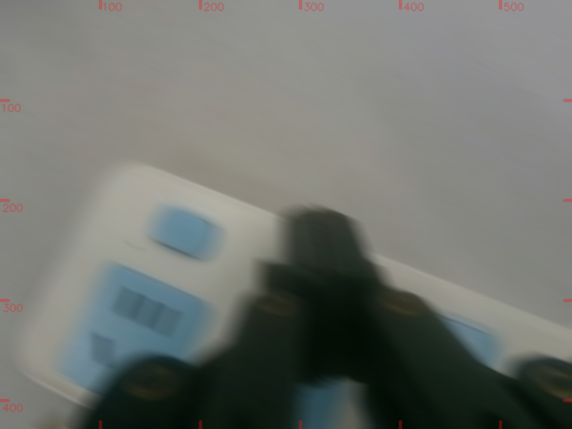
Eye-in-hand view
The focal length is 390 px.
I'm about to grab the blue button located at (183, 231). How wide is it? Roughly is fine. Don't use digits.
twelve millimetres
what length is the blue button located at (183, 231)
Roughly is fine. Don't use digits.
nineteen millimetres
